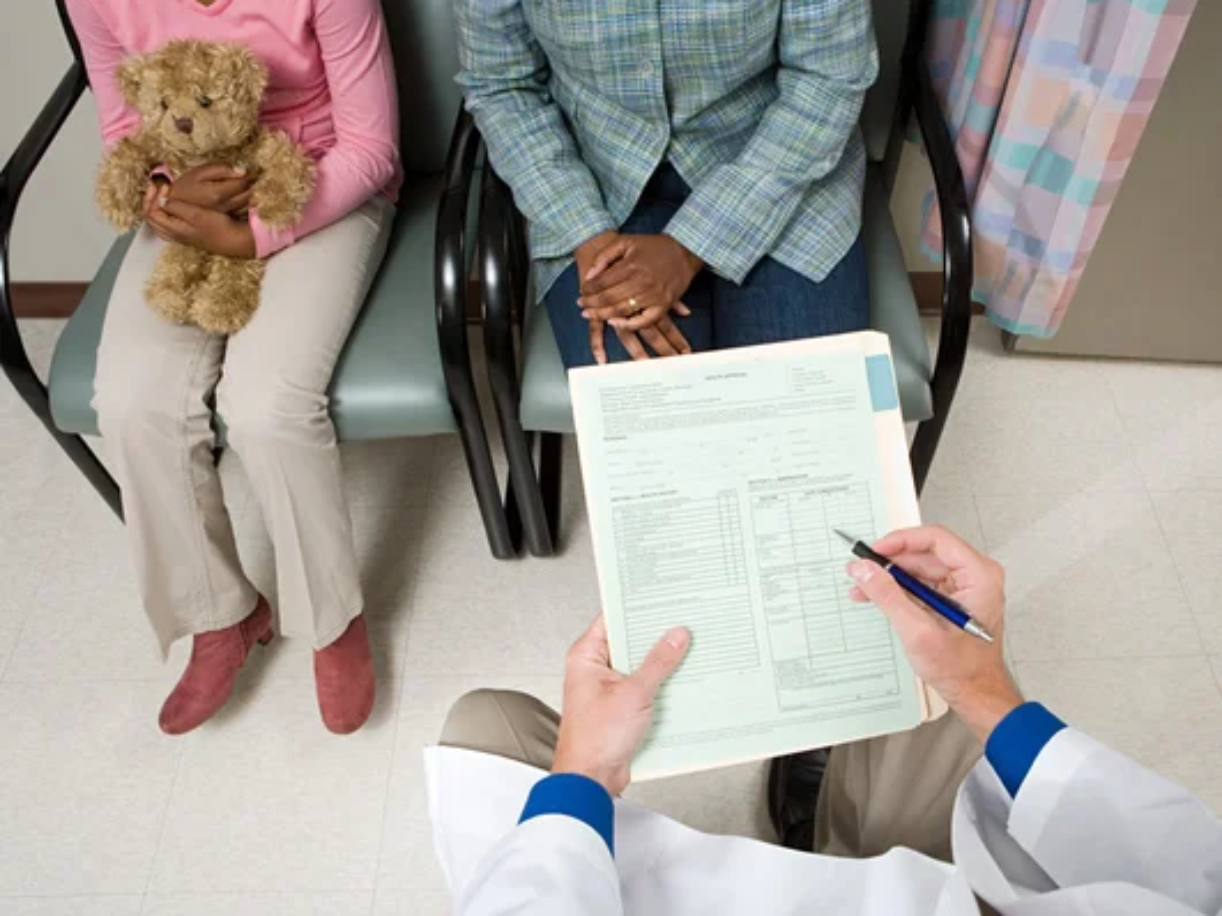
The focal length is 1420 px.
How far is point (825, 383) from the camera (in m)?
1.064
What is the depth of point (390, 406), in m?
1.327
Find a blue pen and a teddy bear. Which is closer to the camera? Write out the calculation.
Blue pen: at (921, 590), depth ≈ 98.8 cm
Teddy bear: at (187, 139), depth ≈ 126.8 cm
Compare the depths: 98.8 < 126.8
Closer to the camera: blue pen
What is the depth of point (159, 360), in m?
1.295
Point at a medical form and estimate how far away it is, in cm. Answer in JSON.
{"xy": [751, 544], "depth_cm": 104.3}
